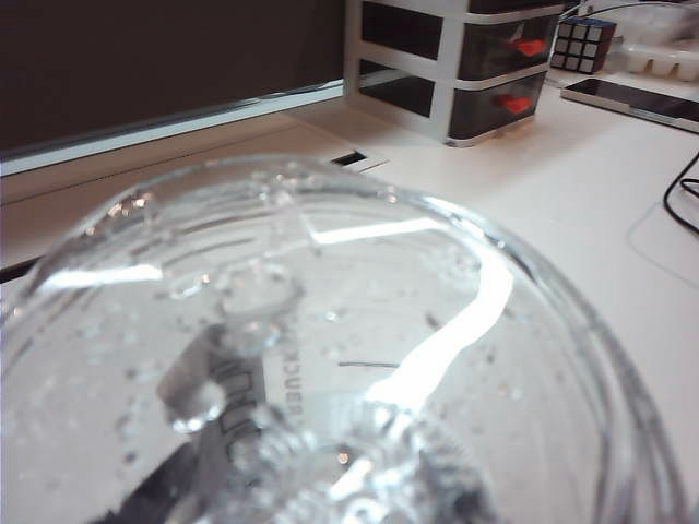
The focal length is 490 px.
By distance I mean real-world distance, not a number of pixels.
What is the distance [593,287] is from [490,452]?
13.5 centimetres

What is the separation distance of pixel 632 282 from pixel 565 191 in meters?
0.112

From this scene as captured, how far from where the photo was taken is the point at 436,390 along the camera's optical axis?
0.214 m

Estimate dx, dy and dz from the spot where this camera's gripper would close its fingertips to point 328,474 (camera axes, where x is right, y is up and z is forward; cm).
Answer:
(-0.2, -3.8, 8.4)

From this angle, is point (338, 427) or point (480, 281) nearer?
point (338, 427)

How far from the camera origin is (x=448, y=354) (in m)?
0.232

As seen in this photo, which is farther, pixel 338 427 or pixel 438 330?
pixel 438 330

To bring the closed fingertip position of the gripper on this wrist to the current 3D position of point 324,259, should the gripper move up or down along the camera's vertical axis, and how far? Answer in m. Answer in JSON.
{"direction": "up", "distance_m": 0.040}

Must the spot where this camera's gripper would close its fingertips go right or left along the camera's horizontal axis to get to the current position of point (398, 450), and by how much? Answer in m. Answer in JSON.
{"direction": "right", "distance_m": 0.024}

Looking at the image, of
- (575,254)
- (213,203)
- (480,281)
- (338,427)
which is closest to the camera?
(338,427)

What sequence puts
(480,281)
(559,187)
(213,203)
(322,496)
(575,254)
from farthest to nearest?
(559,187) → (213,203) → (575,254) → (480,281) → (322,496)

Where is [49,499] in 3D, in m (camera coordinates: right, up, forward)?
(-0.105, -0.080, 0.168)

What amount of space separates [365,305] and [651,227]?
21.7 cm

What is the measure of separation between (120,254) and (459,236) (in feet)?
0.675

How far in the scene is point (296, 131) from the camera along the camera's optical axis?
457 mm

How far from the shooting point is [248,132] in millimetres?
449

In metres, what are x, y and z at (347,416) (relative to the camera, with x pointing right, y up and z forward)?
(-0.004, -0.062, 0.199)

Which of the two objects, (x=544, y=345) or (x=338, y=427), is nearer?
(x=338, y=427)

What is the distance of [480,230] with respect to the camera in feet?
1.071

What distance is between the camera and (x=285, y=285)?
0.269 m

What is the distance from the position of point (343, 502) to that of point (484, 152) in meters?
0.339

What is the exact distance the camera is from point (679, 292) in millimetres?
281

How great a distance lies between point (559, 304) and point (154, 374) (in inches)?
8.07

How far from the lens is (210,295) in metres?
0.259

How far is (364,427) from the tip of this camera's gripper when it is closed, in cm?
10.5

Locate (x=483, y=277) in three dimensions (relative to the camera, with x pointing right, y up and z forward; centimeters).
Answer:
(7.1, -0.8, 28.4)

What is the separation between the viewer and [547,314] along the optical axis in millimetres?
260
